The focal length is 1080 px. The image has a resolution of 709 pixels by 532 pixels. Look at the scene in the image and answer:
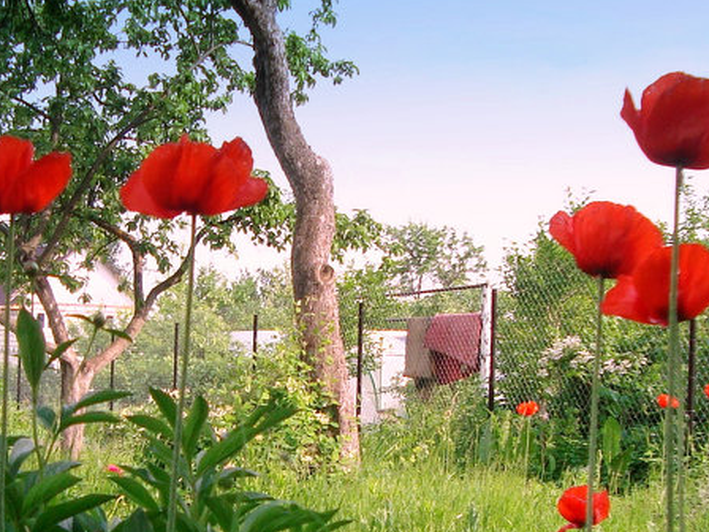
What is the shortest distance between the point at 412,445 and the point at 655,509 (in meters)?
2.56

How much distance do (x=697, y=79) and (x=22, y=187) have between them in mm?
625

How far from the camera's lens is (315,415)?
7.26m

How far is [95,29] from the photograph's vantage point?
12232 millimetres

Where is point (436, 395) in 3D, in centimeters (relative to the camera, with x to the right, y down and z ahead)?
(71, 115, 953)

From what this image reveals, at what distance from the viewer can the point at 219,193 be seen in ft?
3.41

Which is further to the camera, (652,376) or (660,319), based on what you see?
(652,376)

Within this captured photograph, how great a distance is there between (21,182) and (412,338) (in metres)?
15.0

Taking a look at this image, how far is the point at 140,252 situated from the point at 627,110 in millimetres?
12862

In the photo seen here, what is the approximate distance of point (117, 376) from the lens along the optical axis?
17.2 metres

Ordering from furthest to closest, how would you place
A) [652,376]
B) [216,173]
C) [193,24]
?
[193,24] → [652,376] → [216,173]

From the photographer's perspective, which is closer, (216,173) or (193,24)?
(216,173)

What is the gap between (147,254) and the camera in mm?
13799

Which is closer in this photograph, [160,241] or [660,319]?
[660,319]

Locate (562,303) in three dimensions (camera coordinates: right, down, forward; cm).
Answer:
(188, 36, 1009)

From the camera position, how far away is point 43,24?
11335 mm

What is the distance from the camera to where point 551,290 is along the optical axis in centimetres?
1049

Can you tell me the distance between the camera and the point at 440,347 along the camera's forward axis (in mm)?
14505

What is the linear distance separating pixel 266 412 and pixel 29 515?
0.27 m

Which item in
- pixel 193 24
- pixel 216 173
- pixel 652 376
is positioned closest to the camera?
pixel 216 173

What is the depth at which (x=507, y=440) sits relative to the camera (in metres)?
7.74

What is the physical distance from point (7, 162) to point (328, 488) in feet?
15.1

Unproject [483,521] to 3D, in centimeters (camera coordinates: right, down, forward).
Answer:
(57, 113, 471)
